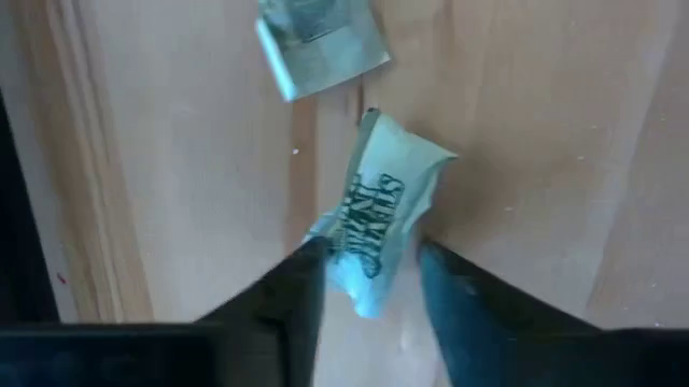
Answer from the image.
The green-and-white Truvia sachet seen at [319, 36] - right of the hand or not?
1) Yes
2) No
2
